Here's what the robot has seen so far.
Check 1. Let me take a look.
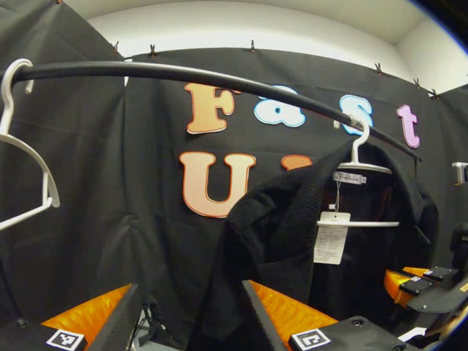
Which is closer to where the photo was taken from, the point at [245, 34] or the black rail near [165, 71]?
the black rail near [165, 71]
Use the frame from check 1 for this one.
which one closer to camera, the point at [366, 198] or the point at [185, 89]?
the point at [366, 198]
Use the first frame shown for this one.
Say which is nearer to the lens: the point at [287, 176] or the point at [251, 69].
the point at [287, 176]
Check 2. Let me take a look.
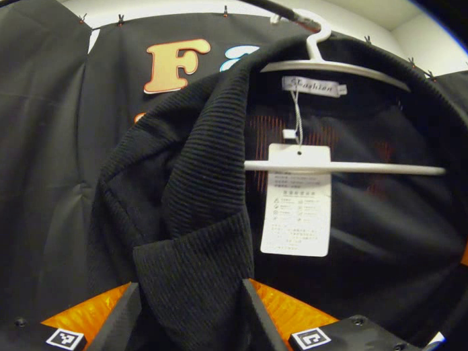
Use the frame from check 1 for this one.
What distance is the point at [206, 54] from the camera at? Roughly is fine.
107 cm
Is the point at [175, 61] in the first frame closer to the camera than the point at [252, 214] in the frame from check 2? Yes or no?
no
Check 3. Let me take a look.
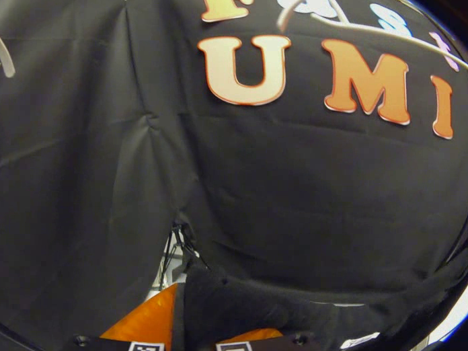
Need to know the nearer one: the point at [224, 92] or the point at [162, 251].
the point at [224, 92]
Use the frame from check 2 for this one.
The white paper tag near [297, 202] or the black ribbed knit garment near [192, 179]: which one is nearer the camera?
the black ribbed knit garment
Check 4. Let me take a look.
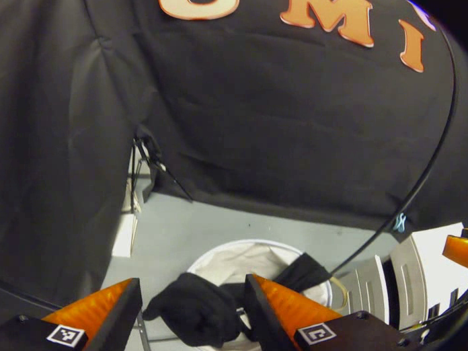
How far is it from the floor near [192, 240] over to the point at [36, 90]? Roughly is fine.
111 cm
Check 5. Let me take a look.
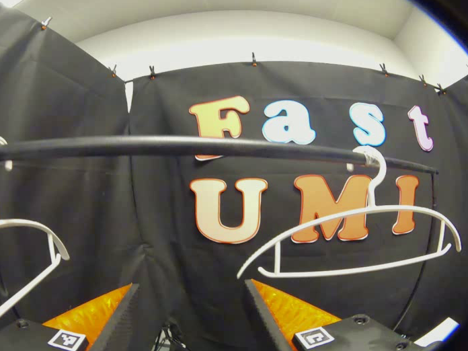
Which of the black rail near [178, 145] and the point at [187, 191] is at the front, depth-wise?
the black rail near [178, 145]
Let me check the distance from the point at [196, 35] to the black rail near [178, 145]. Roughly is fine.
136 cm
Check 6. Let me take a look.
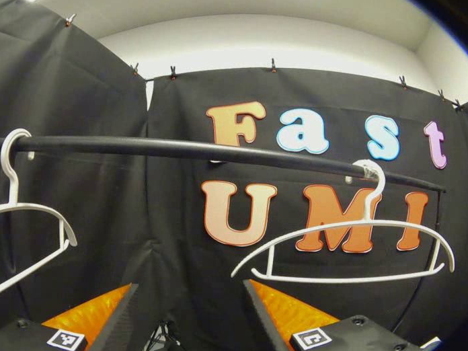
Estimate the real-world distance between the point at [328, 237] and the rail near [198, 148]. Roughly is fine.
83 cm
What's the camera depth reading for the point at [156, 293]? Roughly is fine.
96 cm
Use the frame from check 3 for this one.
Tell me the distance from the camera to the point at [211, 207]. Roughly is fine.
104 cm
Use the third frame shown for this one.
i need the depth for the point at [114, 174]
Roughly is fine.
71 cm
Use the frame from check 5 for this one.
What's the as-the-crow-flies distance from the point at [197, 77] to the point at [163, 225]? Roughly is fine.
90 cm
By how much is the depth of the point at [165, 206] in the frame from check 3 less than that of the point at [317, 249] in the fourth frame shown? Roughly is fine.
24 cm
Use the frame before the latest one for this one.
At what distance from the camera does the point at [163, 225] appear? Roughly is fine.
100 cm
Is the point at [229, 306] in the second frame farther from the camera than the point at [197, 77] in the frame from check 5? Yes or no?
no
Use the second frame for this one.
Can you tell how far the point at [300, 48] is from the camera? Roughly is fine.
15 cm
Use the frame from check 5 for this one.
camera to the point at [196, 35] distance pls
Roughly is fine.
109 cm
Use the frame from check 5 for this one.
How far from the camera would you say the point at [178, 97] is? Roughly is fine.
104 cm
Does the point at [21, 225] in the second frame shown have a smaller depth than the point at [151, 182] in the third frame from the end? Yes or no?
yes
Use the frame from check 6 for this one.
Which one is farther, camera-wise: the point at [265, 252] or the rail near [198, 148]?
the point at [265, 252]
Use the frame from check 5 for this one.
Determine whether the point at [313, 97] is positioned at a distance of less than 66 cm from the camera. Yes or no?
no
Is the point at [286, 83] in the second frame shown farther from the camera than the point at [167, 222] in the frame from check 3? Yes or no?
no
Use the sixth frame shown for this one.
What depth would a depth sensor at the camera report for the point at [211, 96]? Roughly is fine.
107 cm
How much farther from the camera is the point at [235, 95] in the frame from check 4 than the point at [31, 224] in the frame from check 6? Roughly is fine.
39 cm
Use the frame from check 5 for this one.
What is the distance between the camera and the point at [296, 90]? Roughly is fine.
93 cm
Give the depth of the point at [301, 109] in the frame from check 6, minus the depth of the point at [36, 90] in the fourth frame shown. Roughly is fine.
54 cm
